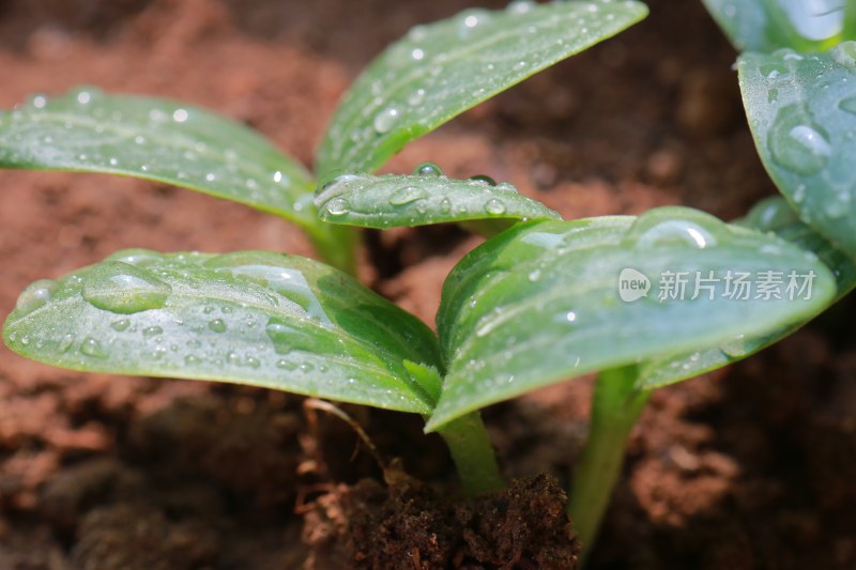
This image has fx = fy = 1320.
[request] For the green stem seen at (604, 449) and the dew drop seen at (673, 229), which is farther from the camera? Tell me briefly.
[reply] Probably the green stem.
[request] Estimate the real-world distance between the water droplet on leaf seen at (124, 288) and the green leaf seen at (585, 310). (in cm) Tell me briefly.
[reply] Best guess: 4.3 cm.
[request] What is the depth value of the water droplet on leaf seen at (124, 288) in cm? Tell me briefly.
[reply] 12.2 cm, roughly.
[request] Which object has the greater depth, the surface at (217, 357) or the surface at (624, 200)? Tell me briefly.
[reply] The surface at (624, 200).
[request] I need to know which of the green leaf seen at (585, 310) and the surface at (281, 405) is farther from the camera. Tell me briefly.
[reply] The surface at (281, 405) is the farther one.
